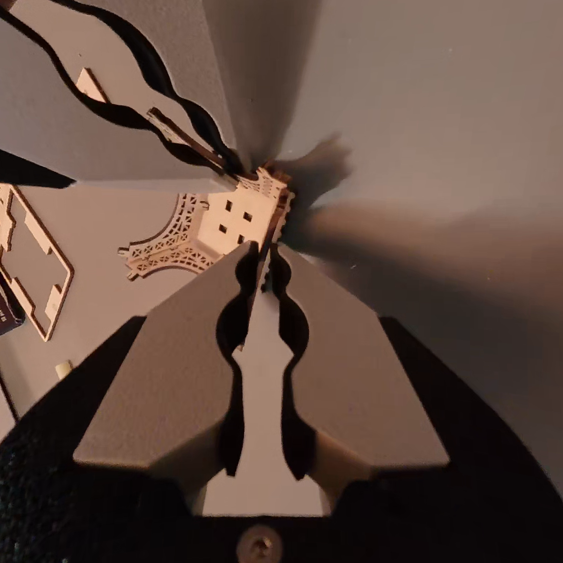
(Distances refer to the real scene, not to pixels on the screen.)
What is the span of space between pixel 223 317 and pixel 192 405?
0.028 metres

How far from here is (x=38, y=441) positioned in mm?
65

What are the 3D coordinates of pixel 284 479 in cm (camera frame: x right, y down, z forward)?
(0.0, 9.8, 18.8)

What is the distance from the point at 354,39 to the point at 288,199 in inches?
2.14

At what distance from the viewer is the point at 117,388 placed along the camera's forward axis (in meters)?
0.075

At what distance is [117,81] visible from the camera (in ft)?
0.616

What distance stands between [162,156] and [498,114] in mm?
95

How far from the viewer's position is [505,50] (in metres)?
0.105

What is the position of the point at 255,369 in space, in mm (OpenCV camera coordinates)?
(-14, 42, 181)

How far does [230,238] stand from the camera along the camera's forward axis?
164mm

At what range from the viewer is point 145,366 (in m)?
0.081

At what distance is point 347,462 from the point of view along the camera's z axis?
0.215 ft

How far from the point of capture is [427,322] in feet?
0.434

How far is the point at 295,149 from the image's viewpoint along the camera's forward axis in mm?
144

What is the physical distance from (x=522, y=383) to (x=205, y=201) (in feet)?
0.440

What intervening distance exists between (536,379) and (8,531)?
13.2 centimetres

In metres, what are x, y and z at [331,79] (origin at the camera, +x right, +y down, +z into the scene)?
(0.016, -0.068, 0.131)
